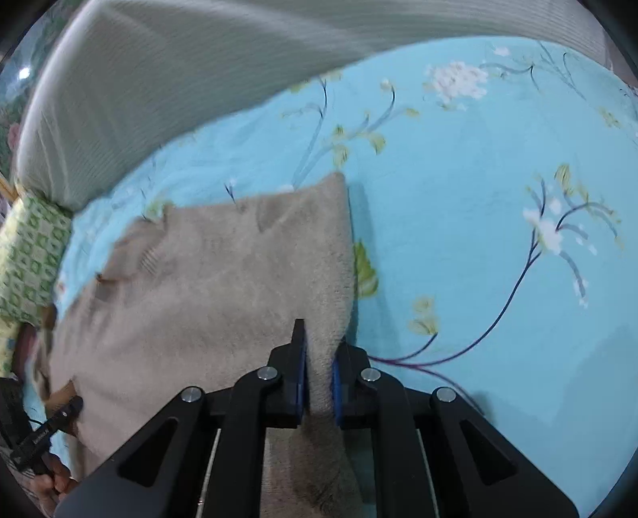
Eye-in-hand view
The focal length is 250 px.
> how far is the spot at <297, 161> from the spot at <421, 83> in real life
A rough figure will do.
Around 14 cm, point to point.
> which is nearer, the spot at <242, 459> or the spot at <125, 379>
The closer one is the spot at <242, 459>.
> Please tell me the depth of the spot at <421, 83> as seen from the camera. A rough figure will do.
About 17 cm.
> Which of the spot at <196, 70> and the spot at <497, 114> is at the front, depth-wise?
The nearer one is the spot at <497, 114>.
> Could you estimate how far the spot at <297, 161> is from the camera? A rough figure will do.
Estimated at 19 cm.
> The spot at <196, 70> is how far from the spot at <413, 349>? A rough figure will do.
Looks like 36 cm.
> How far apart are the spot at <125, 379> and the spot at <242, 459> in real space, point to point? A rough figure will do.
It's about 19 cm.
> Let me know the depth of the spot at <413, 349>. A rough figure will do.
Roughly 10 cm.
